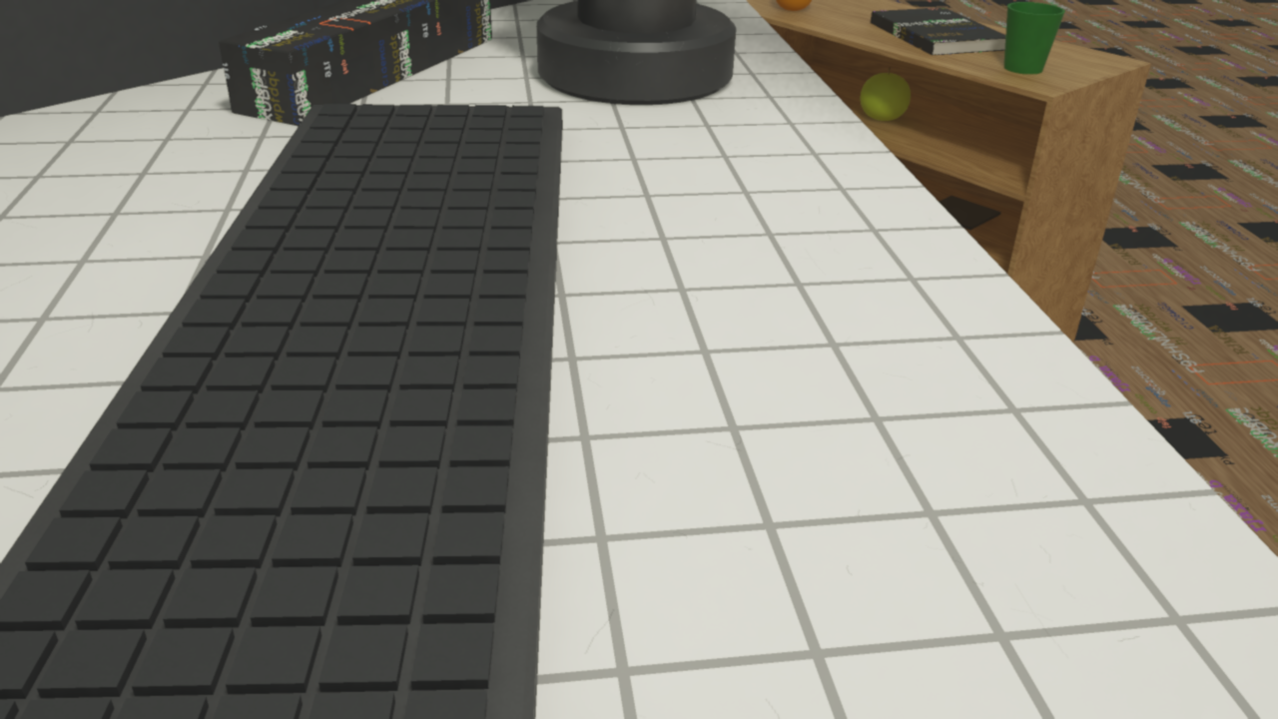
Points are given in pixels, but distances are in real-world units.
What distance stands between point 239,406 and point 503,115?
0.870ft

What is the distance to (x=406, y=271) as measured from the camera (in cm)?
38.0

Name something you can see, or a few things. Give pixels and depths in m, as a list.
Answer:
- box [344,53]: 0.574 m

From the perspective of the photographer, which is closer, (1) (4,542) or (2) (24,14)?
(1) (4,542)

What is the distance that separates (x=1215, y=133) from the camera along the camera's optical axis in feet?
10.418

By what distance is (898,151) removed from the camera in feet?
4.834

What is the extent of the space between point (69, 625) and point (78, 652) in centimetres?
1.3

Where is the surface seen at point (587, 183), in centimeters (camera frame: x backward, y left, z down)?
(-49.8, 2.4, -8.3)

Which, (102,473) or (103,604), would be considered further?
(102,473)

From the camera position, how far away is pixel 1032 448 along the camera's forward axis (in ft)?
1.063

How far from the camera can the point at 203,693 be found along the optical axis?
219 mm

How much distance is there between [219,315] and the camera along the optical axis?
0.349 m

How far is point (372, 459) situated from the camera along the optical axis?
28.9 centimetres

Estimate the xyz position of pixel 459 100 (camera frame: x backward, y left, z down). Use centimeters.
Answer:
(-59.9, 10.2, -14.7)

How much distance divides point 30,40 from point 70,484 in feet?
1.258

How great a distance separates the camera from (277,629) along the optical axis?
0.231 meters

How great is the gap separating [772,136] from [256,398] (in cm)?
33.6

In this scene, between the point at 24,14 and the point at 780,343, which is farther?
the point at 24,14
